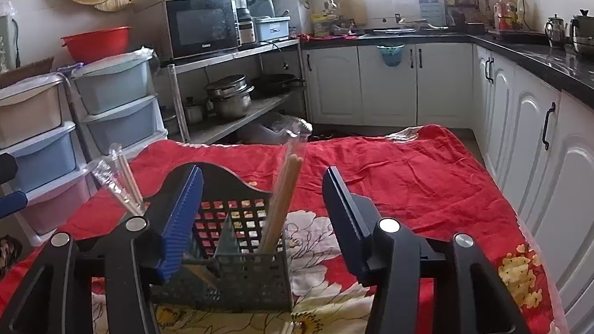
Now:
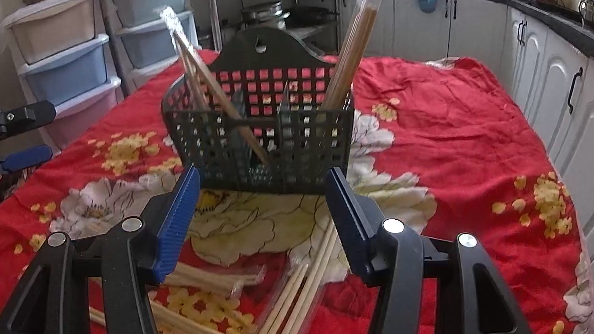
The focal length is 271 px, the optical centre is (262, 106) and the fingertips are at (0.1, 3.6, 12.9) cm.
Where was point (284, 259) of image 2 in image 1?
out of view
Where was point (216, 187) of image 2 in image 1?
[175, 303]
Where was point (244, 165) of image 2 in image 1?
[196, 289]
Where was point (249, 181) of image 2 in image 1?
[203, 300]
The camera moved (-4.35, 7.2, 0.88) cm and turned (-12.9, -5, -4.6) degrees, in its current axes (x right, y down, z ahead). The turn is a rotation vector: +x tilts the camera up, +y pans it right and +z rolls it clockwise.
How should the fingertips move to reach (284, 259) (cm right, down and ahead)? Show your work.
Match in image 1: out of view, so can't triangulate
Depth ~ 20.1 cm
Right of the camera ~ 1.9 cm
Down from the camera ~ 13.0 cm
Offset = (right, down, depth) - fingertips = (1.9, 13.0, 20.1) - (0.1, 3.6, 12.9) = (1.8, 9.4, 7.2) cm
Between the fingers? no
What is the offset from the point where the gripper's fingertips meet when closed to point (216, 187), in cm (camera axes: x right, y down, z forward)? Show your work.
Match in image 1: (175, 303)
Lens distortion: too large to triangulate
Depth ~ 27.8 cm
Right of the camera ~ -4.9 cm
Down from the camera ~ 8.7 cm
Offset = (right, down, depth) - fingertips = (-4.9, 8.7, 27.8) - (0.1, 3.6, 12.9) = (-5.0, 5.1, 14.9) cm
Between the fingers? no
